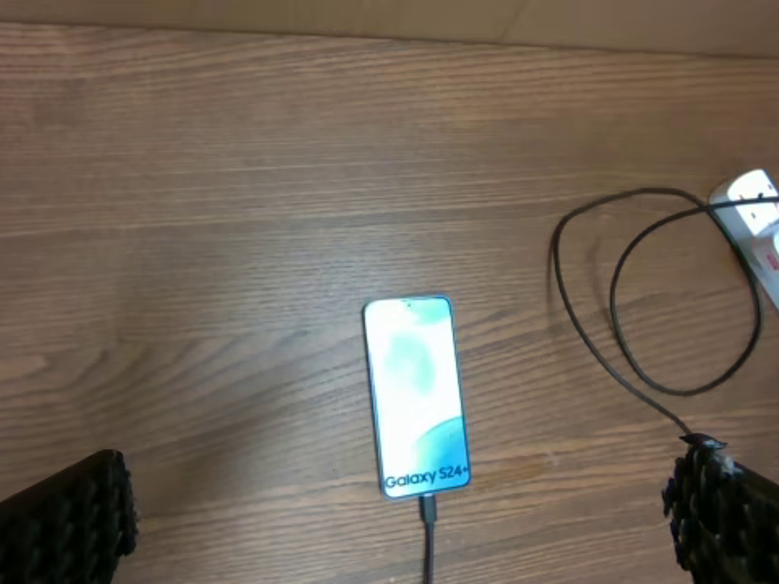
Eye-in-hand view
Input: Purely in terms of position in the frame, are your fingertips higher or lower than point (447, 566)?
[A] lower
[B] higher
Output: B
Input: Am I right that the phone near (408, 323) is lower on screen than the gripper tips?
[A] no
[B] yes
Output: A
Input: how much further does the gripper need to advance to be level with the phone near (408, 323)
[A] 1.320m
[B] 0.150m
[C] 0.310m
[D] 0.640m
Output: C
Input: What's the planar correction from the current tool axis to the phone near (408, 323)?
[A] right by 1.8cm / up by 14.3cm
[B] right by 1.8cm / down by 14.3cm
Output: B
